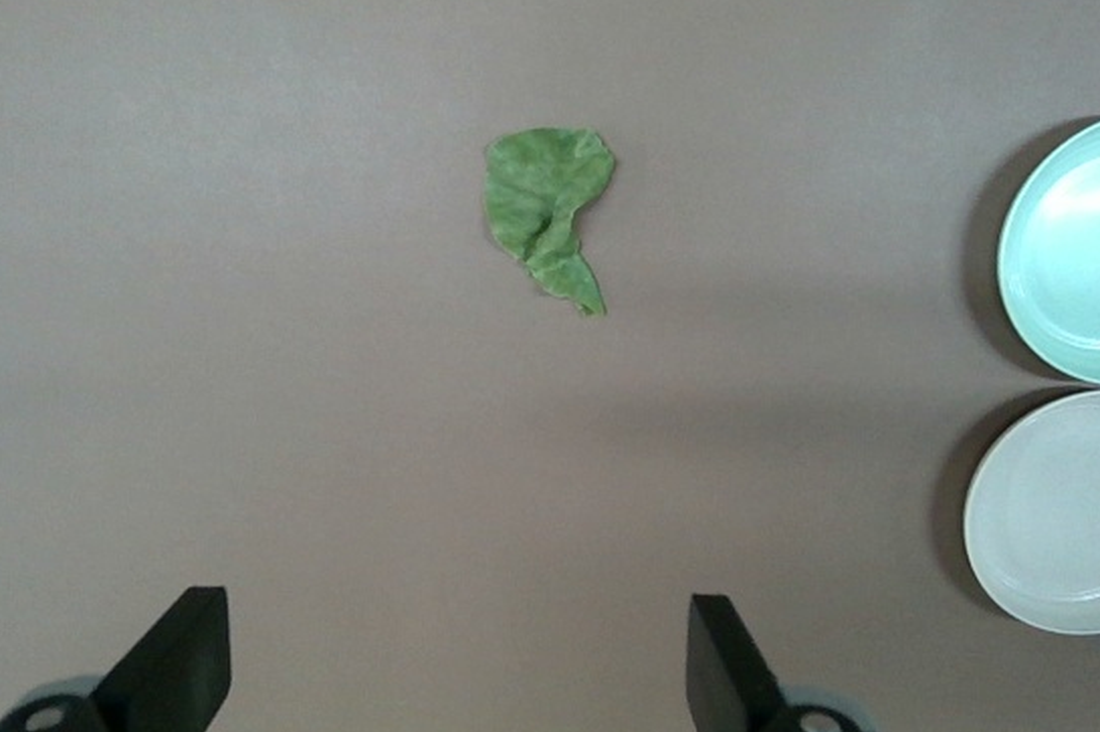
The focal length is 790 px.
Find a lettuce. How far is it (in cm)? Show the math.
Position in the image: (550, 214)
Opposite edges: (541, 290), (553, 127)
Apparent size = sqrt((553 - 541)**2 + (290 - 127)**2) = 163 px
Physical size ~ 12.0 cm
Depth = focal length * physical size / apparent size = 790 * 12.0 / 163 = 58.2 cm
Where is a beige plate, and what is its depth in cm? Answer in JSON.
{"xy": [1068, 511], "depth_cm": 60.7}
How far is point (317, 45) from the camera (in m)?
0.57
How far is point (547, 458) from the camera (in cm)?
61.9
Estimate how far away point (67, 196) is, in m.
0.59
